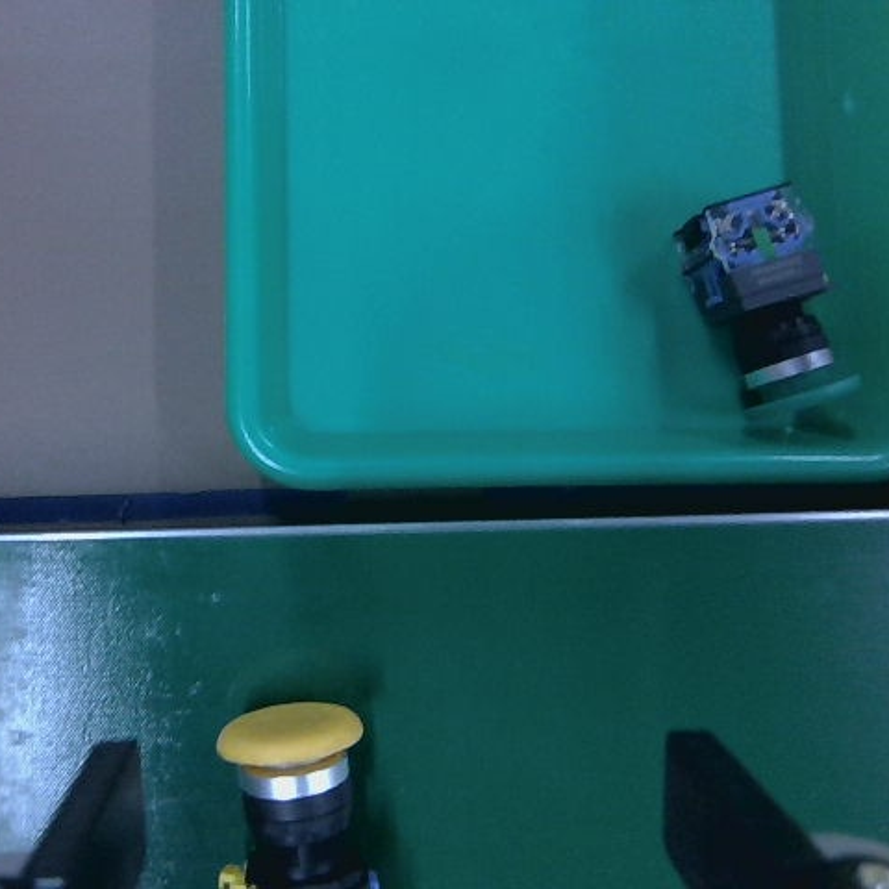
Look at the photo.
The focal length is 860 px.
Carrying the yellow button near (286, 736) to the green tray near (463, 180) means a horizontal move to the right in the frame.
Sliding the green tray near (463, 180) over to the yellow button would move it in the image in this vertical direction: down.
